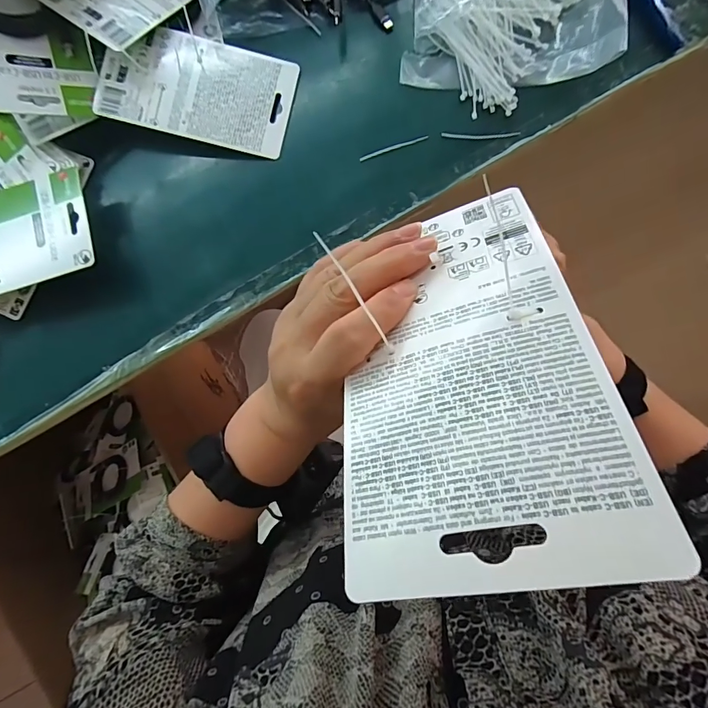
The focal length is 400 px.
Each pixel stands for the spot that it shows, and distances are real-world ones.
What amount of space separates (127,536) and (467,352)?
27.5 cm

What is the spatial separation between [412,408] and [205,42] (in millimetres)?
436

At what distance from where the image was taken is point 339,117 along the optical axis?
39.2 centimetres

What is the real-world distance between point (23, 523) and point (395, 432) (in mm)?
917

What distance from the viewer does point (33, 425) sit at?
14.77 inches

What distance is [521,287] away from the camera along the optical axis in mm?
170

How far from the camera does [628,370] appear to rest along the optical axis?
11.85 inches

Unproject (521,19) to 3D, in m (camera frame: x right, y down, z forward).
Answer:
(0.156, -0.311, 0.372)

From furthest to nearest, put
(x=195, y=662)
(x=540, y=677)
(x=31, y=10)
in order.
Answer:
(x=31, y=10), (x=195, y=662), (x=540, y=677)

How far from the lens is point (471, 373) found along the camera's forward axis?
157mm

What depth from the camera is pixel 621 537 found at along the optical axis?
11.1 centimetres

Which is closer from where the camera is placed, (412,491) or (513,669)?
(412,491)

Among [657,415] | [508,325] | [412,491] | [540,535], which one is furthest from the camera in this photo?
[657,415]

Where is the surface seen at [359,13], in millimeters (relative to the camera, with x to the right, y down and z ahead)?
(5, -341, 400)

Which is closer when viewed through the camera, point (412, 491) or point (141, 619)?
point (412, 491)

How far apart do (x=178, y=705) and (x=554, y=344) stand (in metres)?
0.261

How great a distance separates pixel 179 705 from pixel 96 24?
1.723 ft

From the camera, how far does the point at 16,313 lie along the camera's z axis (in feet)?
1.322

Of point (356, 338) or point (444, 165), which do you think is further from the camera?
point (444, 165)

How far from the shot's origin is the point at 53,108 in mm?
378

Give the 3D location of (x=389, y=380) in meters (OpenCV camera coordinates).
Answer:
(0.015, 0.011, 0.173)

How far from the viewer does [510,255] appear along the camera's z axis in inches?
7.18

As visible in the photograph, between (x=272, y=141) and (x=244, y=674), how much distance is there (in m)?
0.420
